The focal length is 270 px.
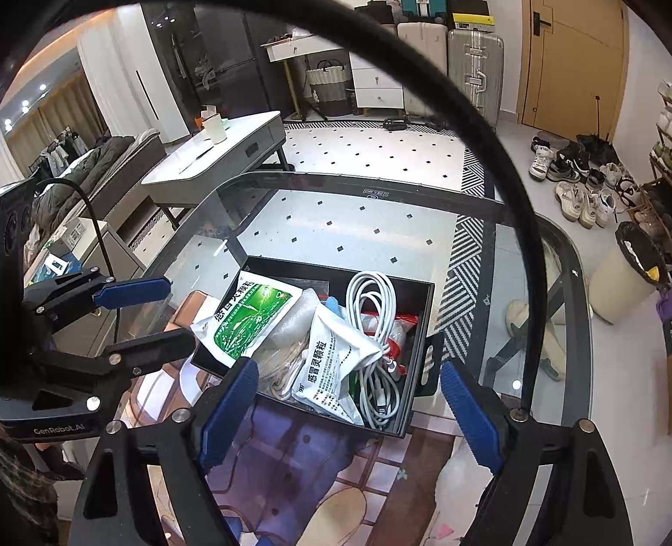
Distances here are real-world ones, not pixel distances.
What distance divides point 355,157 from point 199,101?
1.983 meters

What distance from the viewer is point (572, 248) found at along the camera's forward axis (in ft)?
0.904

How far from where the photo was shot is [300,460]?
0.191 meters

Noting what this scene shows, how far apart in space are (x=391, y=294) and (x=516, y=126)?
217.2 cm

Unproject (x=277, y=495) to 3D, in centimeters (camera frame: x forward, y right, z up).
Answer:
(17.1, -5.7, -19.6)

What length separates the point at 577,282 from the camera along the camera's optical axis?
0.801ft

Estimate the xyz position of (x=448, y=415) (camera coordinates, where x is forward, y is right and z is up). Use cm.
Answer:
(19.4, 9.8, -12.4)

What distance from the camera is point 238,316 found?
20.2 centimetres

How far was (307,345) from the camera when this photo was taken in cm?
21.2

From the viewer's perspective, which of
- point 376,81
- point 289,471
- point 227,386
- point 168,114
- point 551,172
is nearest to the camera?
point 227,386

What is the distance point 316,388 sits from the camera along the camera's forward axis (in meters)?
0.197

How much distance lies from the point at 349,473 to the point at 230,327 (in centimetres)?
15.9

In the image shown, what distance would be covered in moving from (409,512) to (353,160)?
1418mm

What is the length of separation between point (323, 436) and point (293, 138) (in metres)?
1.868

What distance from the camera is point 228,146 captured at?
93.1cm

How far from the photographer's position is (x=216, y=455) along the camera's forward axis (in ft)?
0.194

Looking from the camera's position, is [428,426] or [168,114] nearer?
[428,426]

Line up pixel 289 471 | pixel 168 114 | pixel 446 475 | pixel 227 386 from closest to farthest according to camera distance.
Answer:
pixel 227 386
pixel 446 475
pixel 289 471
pixel 168 114

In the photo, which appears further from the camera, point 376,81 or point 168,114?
point 168,114

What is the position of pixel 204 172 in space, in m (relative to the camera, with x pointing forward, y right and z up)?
(0.846, -0.484, 0.375)

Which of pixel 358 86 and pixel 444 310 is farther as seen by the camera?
pixel 358 86

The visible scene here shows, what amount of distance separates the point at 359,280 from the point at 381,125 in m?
1.736

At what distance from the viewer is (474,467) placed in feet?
0.517
